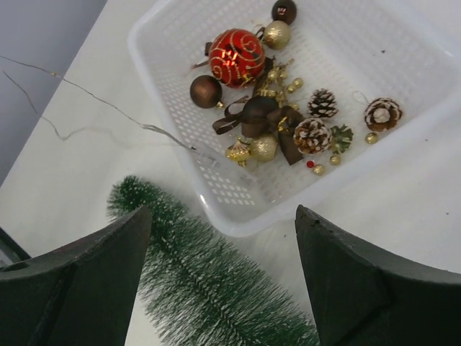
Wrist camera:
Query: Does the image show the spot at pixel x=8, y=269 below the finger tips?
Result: Yes
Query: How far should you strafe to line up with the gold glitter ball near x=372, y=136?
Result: Right by 168 millimeters
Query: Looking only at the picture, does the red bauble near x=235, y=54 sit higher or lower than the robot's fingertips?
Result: Higher
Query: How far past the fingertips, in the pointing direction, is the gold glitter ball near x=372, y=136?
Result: 162 millimeters
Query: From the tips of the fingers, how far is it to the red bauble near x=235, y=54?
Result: 268 millimeters
